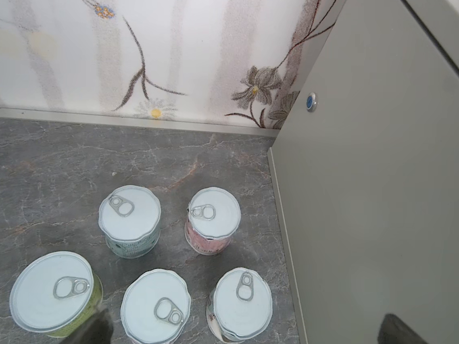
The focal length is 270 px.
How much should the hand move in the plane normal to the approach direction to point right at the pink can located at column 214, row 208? 0.037 metres left, 0.131 metres down
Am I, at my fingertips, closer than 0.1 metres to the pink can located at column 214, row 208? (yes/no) No
